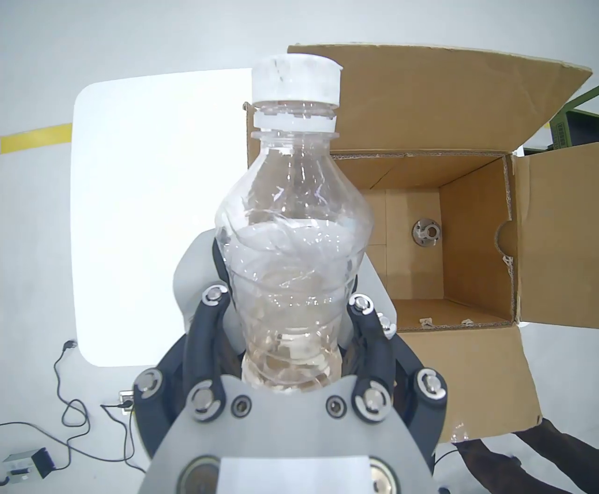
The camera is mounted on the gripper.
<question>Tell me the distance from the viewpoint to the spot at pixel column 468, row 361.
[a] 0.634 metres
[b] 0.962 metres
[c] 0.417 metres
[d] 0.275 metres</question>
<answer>[d] 0.275 metres</answer>
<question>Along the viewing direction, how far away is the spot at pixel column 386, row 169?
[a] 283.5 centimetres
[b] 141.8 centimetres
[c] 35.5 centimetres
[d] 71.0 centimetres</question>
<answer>[c] 35.5 centimetres</answer>
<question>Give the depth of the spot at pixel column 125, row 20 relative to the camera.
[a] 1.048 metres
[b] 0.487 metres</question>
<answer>[a] 1.048 metres</answer>
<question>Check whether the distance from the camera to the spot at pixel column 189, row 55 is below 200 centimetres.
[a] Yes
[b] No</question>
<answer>[a] Yes</answer>
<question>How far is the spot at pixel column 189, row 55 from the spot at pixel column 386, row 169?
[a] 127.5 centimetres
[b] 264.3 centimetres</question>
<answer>[a] 127.5 centimetres</answer>
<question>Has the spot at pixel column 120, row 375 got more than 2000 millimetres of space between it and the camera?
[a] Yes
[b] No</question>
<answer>[b] No</answer>
